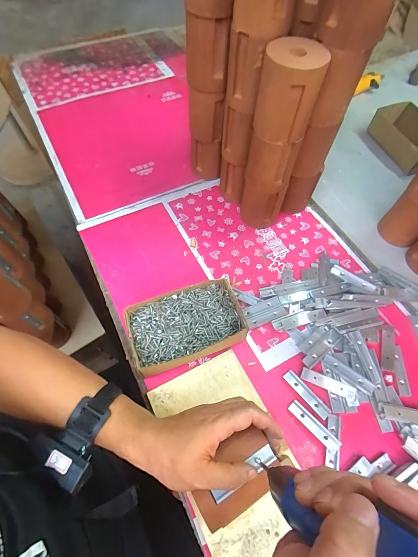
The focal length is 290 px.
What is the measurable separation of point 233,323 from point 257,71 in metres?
0.363

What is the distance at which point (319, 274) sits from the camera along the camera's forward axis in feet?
1.725

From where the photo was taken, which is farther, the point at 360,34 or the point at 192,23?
the point at 192,23

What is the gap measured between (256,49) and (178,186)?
12.09 inches

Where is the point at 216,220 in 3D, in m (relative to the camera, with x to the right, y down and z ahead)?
(0.016, -0.120, 0.596)

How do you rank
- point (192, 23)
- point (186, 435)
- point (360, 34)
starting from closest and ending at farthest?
1. point (186, 435)
2. point (360, 34)
3. point (192, 23)

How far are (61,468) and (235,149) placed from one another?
1.719ft

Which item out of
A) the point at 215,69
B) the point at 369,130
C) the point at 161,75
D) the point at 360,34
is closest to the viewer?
the point at 360,34

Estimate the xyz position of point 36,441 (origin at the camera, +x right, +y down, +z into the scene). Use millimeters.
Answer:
(-187, 177, 311)

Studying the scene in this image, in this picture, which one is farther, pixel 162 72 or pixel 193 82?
pixel 162 72

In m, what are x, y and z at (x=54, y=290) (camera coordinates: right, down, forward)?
(-0.431, 0.035, 0.801)

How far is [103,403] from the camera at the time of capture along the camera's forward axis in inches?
12.61

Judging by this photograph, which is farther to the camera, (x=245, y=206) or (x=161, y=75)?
(x=161, y=75)

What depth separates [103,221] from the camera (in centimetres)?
58.1

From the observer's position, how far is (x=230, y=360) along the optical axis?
450 millimetres

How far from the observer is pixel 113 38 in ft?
2.992

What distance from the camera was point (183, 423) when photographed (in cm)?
31.9

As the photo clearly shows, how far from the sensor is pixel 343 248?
56.5cm

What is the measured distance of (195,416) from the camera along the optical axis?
325 millimetres

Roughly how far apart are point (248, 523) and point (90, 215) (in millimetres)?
579

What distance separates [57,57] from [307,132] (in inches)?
34.13

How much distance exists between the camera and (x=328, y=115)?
426mm

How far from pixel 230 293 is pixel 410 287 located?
0.312 meters
